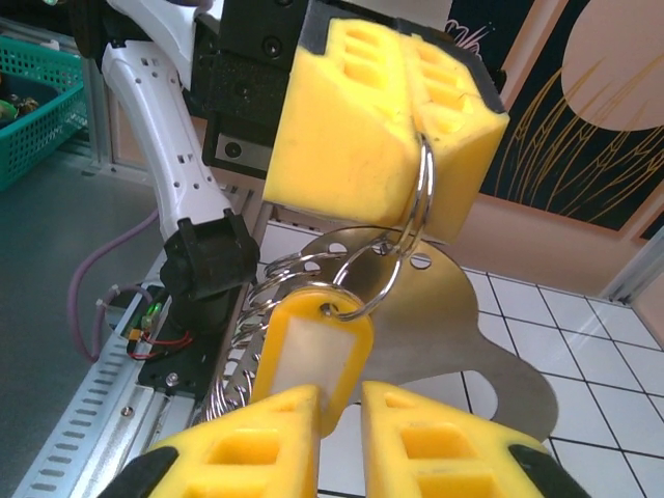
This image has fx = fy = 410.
Query: How much distance separates the camera from the spot at column 30, row 176?
(1) 138.9 centimetres (2) 40.9 centimetres (3) 92.4 centimetres (4) 61.4 centimetres
Result: 4
Query: Estimate the camera's range to the green basket at column 31, row 99.
(1) 62.7 centimetres (2) 127.3 centimetres (3) 89.3 centimetres
Result: 1
Query: The green basket at column 31, row 99 is how far from the yellow tag at column 312, row 354?
(1) 123.4 centimetres (2) 44.9 centimetres (3) 74.4 centimetres (4) 27.0 centimetres
Result: 3
Query: Compute the norm of the vector from the spot at column 495, row 308 to the spot at column 61, row 191.
(1) 69.6 centimetres (2) 117.0 centimetres (3) 330.3 centimetres (4) 196.6 centimetres
Result: 1
Query: Is the yellow tag at column 312, row 354 nearer to the camera than the spot at column 55, row 246, or the other way round?
(1) the yellow tag at column 312, row 354 (2) the spot at column 55, row 246
Result: 1
Query: I'd like the distance from the camera to the spot at column 294, row 403.
(1) 5.2 centimetres (2) 12.1 centimetres (3) 18.4 centimetres (4) 8.0 centimetres
Result: 4
